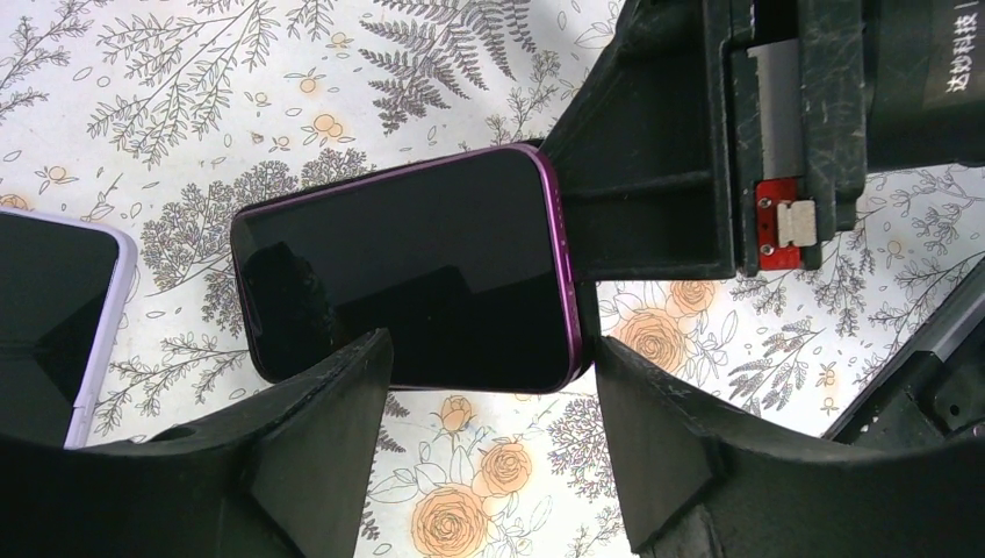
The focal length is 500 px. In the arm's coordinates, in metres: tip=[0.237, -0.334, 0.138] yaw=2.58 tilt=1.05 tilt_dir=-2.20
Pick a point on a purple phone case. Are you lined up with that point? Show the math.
Purple phone case: at (552, 194)
Where the gripper would land if lowered straight down: (487, 347)
Offset right in the picture ≈ 0.015 m
Offset up in the picture ≈ 0.039 m
Picture right, in the arm's axes = (cos(yaw), sin(yaw)) = (cos(2.58), sin(2.58)) = (-0.846, 0.533)
Picture up, in the arm's axes = (-sin(yaw), cos(yaw)) = (-0.533, -0.846)
Move = offset right * picture right + offset up * picture up = 0.015 * (-0.846, 0.533) + 0.039 * (-0.533, -0.846) = (-0.033, -0.025) m
Goal = tip + move = (0.237, -0.334) + (-0.033, -0.025) = (0.204, -0.359) m
Length of the move = sqrt((-0.033)^2 + (-0.025)^2) = 0.041 m
Lined up (within 0.02 m)? 0.041 >= 0.02, so no
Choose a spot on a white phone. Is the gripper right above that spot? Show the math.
White phone: at (66, 256)
Where the gripper would land if lowered straight down: (487, 347)
Offset right in the picture ≈ -0.197 m
Offset up in the picture ≈ 0.048 m
Picture right, in the arm's axes = (cos(yaw), sin(yaw)) = (cos(2.58), sin(2.58)) = (-0.846, 0.533)
Picture up, in the arm's axes = (-sin(yaw), cos(yaw)) = (-0.533, -0.846)
Move = offset right * picture right + offset up * picture up = -0.197 * (-0.846, 0.533) + 0.048 * (-0.533, -0.846) = (0.141, -0.146) m
Goal = tip + move = (0.237, -0.334) + (0.141, -0.146) = (0.378, -0.480) m
Length of the move = sqrt(0.141^2 + (-0.146)^2) = 0.203 m
Lined up (within 0.02 m)? 0.203 >= 0.02, so no
